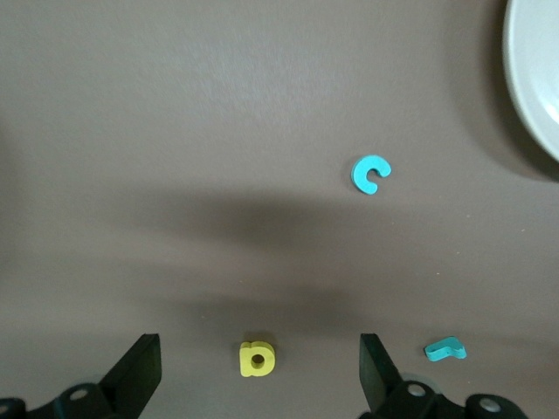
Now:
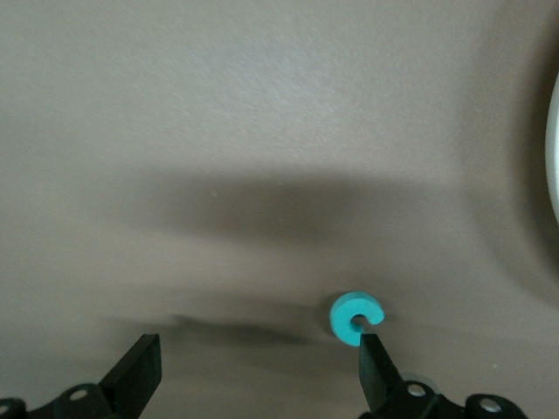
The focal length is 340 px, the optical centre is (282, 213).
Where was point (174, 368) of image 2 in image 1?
[229, 218]
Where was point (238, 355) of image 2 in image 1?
[280, 206]
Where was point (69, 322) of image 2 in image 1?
[147, 178]
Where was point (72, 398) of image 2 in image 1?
on the gripper
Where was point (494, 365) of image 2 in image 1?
[468, 215]
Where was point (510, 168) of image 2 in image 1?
[480, 61]
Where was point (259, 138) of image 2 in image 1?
[303, 31]
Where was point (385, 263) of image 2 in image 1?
[391, 132]
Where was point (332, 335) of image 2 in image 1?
[351, 190]
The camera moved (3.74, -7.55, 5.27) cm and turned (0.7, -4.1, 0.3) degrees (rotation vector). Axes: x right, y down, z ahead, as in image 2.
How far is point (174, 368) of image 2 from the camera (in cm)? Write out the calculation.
Match in image 1: (229, 218)
Lens distortion: small
Corrected for the turn = (229, 218) rotated by (-0.7, 4.1, -0.3) degrees = (254, 222)
Shift in y = 222 - 368 = -146 px
Pixels from centre = 222 - 213 = 9 px
Depth = (focal length * move down - pixels from centre * move ahead) / shift = (340 * (-7.55) - 9 * 5.27) / (-146) = (-2567 - 47.43) / (-146) = -2614.43 / (-146) = 17.9 cm
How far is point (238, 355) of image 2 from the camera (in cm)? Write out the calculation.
Match in image 1: (280, 206)
Lens distortion: small
Corrected for the turn = (280, 206) rotated by (-0.7, 4.1, -0.3) degrees = (304, 210)
Shift in y = 210 - 355 = -145 px
Pixels from centre = 210 - 213 = -3 px
Depth = (focal length * move down - pixels from centre * move ahead) / shift = (340 * (-7.55) - (-3) * 5.27) / (-145) = (-2567 - (-15.81)) / (-145) = -2551.19 / (-145) = 17.6 cm
